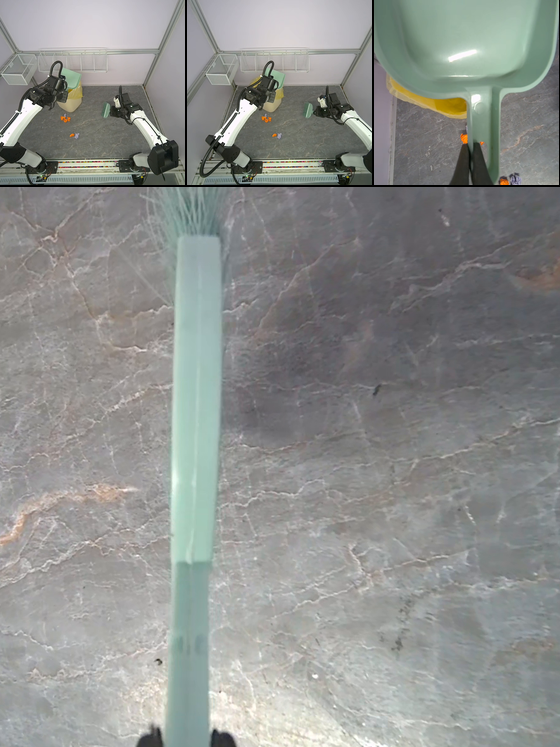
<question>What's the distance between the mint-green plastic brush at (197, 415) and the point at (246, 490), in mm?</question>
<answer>166 millimeters.</answer>
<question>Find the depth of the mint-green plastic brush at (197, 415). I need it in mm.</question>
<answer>96 millimeters.</answer>
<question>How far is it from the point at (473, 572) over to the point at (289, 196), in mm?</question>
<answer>195 millimeters.</answer>
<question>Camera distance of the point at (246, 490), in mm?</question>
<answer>260 millimeters.</answer>
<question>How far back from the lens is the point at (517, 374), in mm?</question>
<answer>233 millimeters.</answer>
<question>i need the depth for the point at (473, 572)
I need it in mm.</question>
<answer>234 millimeters.</answer>
